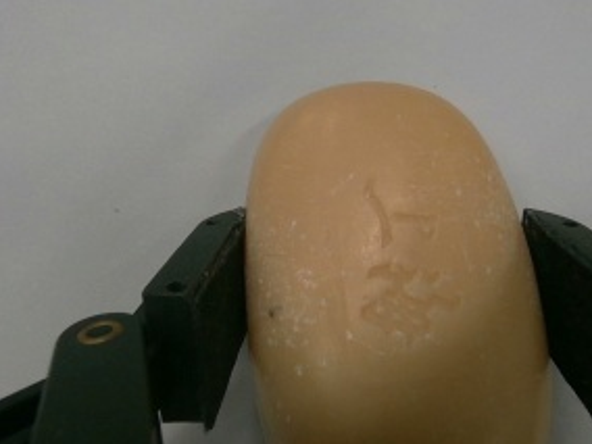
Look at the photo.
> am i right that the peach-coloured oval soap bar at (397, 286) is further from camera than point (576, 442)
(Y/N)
N.
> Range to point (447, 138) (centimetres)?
8.3 centimetres.
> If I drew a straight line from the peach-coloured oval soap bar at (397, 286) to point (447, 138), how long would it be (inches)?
1.3 inches.
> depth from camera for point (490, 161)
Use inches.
3.4 inches.
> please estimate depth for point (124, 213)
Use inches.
4.7 inches.
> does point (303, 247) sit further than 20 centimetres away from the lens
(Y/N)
N.
